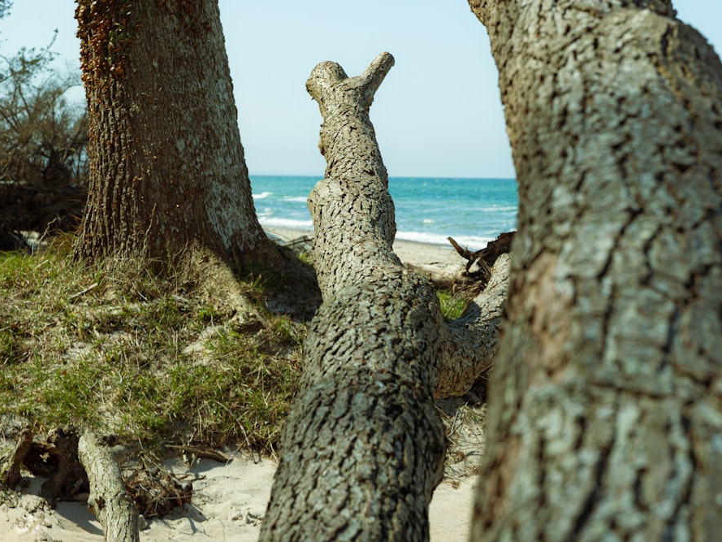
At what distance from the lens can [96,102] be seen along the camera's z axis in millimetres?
5527

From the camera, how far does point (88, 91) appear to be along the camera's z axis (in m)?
5.60

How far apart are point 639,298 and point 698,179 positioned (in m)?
0.31

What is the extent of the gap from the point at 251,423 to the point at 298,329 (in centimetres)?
91

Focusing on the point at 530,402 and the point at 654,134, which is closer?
the point at 530,402

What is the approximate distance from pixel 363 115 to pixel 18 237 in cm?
553

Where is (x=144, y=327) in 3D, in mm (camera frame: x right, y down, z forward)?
(-1562, 410, 5068)

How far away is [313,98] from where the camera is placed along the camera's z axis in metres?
5.91

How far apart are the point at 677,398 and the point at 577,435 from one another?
16cm

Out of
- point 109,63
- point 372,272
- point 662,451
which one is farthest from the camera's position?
point 109,63

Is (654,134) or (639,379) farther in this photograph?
(654,134)

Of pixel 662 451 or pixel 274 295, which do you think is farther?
pixel 274 295

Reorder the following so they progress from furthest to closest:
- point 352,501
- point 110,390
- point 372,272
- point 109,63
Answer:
1. point 109,63
2. point 110,390
3. point 372,272
4. point 352,501

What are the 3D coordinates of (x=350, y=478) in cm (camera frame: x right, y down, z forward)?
(-3, 63, 215)

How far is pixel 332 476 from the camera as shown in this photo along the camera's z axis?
2.17 m

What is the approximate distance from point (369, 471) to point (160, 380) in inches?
110

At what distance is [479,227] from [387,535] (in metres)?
28.1

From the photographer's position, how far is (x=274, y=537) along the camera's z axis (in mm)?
2081

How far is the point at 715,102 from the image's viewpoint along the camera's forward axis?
148 centimetres

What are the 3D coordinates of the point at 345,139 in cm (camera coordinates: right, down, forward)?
(-11, -95, 505)

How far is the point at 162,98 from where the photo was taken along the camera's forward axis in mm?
5424

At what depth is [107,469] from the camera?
11.4 feet

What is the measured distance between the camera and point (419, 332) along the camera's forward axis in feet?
9.97
